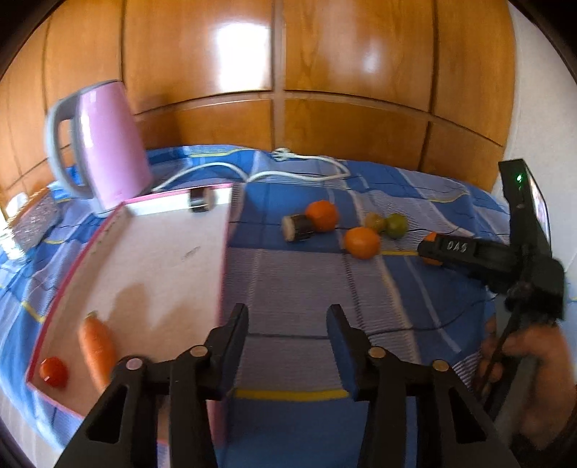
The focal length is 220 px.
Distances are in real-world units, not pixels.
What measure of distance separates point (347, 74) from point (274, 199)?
348 mm

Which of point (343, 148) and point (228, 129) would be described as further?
point (343, 148)

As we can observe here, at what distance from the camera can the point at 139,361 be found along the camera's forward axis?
63 millimetres

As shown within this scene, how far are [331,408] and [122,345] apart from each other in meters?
0.169

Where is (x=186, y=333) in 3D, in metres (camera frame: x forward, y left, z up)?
(0.153, 0.079, -0.065)

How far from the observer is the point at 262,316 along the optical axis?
0.174m

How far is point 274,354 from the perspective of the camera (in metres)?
0.148

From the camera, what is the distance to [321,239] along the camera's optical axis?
259 millimetres

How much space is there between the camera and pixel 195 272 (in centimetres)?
20.4

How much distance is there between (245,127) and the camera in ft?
1.438

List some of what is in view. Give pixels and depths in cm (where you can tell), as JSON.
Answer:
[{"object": "carrot", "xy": [97, 343]}, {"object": "grey sponge-like block", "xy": [38, 220]}, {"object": "tomato", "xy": [53, 370]}, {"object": "pink kettle", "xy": [108, 144]}, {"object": "pink tray", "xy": [162, 252], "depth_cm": 22.5}]

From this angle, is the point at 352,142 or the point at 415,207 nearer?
the point at 415,207

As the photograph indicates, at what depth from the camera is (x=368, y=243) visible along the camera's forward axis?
225 millimetres

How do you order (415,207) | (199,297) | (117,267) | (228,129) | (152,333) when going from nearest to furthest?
(152,333) → (199,297) → (117,267) → (415,207) → (228,129)

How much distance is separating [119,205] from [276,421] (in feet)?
1.127

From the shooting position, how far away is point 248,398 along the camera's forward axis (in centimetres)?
12.0

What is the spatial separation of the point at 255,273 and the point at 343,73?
456 millimetres

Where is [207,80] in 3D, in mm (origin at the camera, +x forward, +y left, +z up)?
(355, 173, 373)
